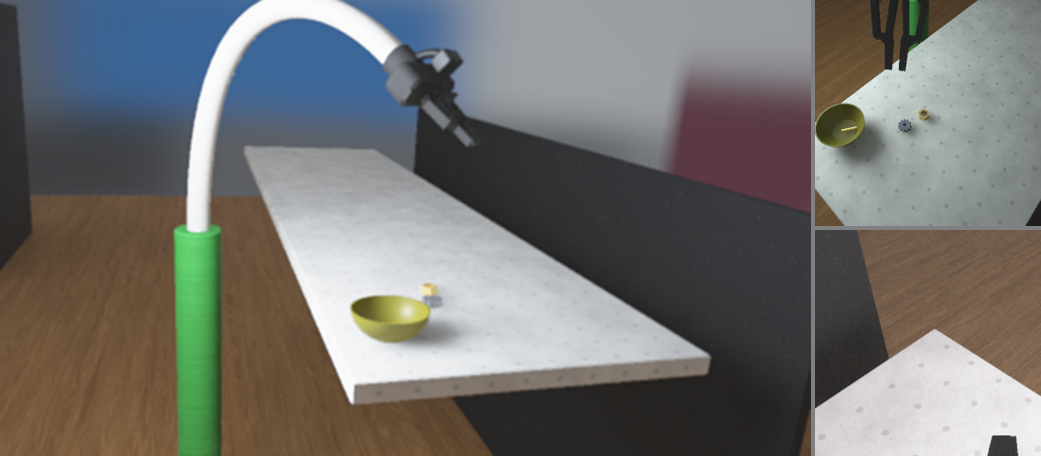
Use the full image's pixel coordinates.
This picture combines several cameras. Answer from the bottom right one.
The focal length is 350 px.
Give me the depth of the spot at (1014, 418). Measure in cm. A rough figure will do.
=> 42 cm.
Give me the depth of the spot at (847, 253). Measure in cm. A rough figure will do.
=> 60 cm.
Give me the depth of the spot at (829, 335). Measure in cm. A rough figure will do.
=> 66 cm.
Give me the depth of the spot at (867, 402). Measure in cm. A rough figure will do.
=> 46 cm.
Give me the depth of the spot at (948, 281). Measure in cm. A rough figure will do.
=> 204 cm.
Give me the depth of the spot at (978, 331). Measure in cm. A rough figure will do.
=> 171 cm.
